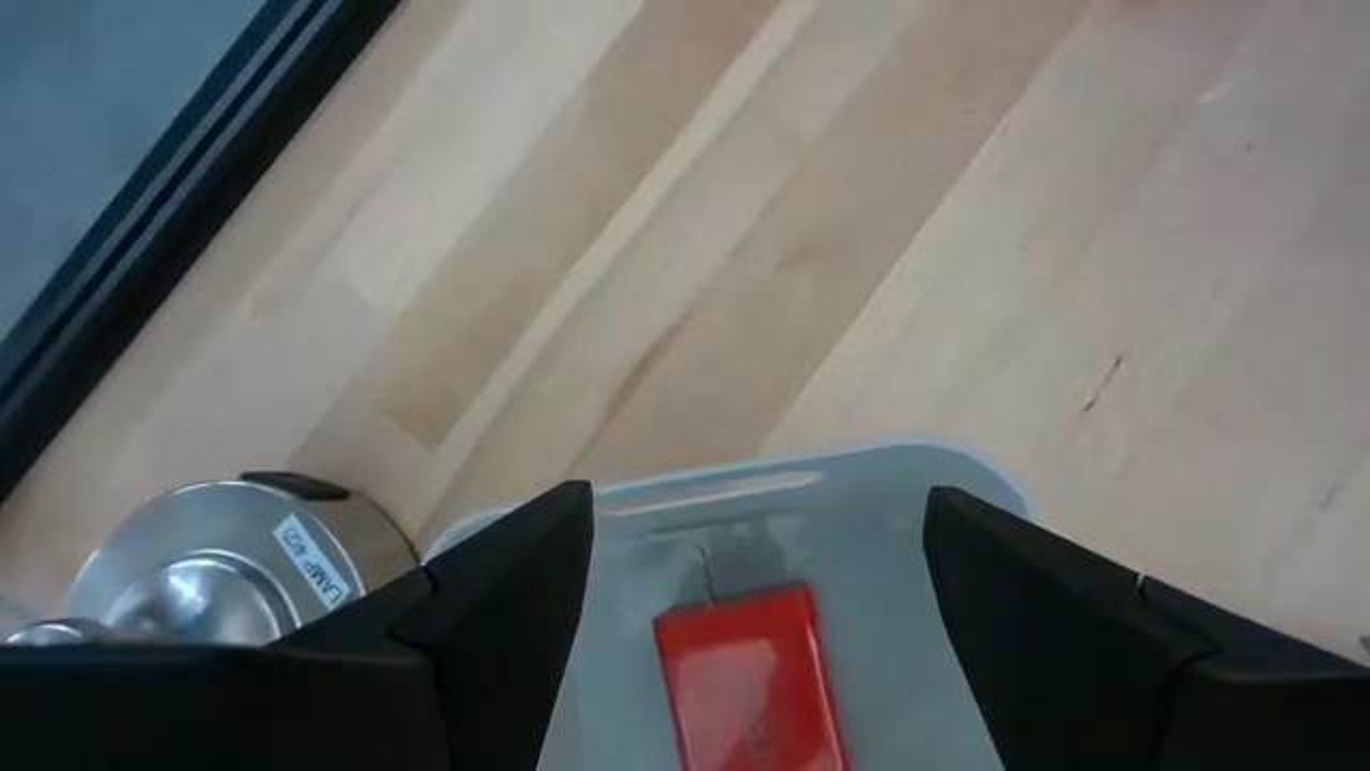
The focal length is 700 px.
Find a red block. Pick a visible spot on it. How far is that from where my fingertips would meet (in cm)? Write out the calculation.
Where the fingertips would meet: at (755, 513), depth ≈ 11.0 cm
Red block: at (737, 675), depth ≈ 18.5 cm
Forward = object depth - fingertip depth = 18.5 - 11.0 = 7.5 cm
Right of the fingertips ≈ 0.2 cm
Down from the fingertips ≈ 5.7 cm
Straight-line distance = √(forward² + right² + down²) = √(7.5² + 0.2² + 5.7²) = 9.4 cm
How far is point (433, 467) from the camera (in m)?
0.250
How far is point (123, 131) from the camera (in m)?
0.332
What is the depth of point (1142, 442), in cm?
20.5
